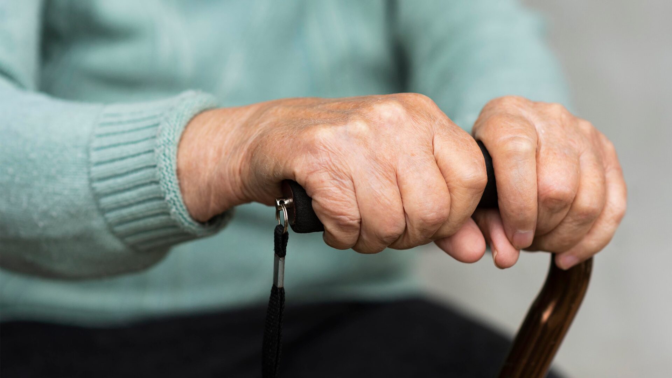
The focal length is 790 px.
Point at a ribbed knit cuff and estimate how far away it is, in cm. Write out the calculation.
Location: (146, 171)
Opposite edges: (142, 103), (150, 249)
Size in the image = √((150 - 142)² + (249 - 103)²) = 146 px
True size ≈ 8.3 cm
Depth = focal length × true size / size in the image = 790 × 8.3 / 146 = 44.9 cm
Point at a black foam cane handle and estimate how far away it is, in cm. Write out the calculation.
Location: (313, 224)
Opposite edges: (289, 210), (495, 183)
Size in the image = √((495 - 289)² + (210 - 183)²) = 208 px
True size ≈ 10.1 cm
Depth = focal length × true size / size in the image = 790 × 10.1 / 208 = 38.4 cm
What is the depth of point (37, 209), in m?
0.453
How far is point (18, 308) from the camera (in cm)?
59.1
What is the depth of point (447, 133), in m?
0.387
